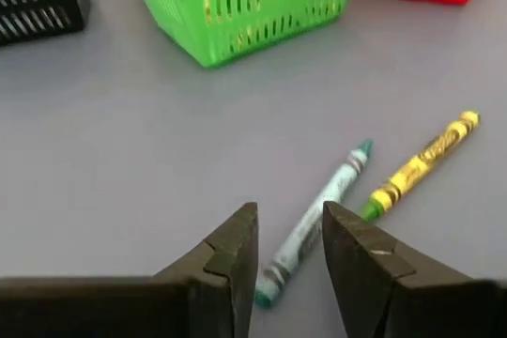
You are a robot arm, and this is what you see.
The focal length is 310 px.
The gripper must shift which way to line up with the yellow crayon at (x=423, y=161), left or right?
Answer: Right.
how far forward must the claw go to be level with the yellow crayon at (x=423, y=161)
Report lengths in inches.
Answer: 1.3 inches.
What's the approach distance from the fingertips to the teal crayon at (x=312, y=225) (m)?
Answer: 0.012 meters.
